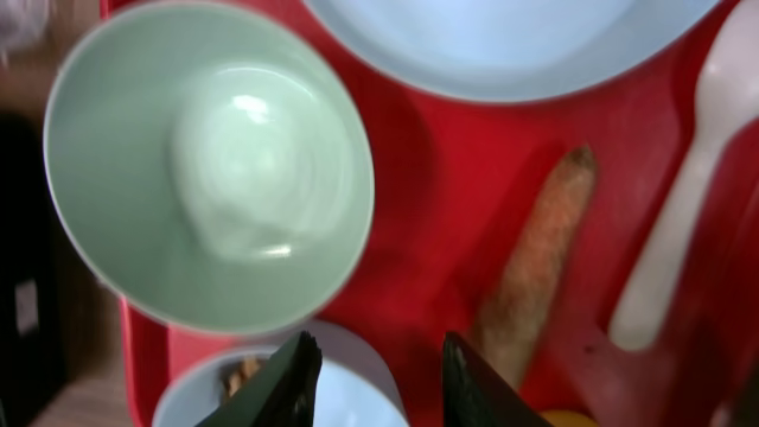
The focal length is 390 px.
how much to nudge the hand left or right for the red tray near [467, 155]
Measure in inches. -> Right 1.6 in
Please give the three-axis offset from the jaws to the white spoon. Measure in inches. -> Right 5.4 in; up 2.1 in; forward 3.5 in
What's the vertical misalignment between the gripper heading and the red tray, seen in the wrist cam? Measure in inches. -> Up 0.8 in
From the tips of the fingers, how far forward along the approach axis is the red tray? Measure in inches. -> Roughly 3.7 in
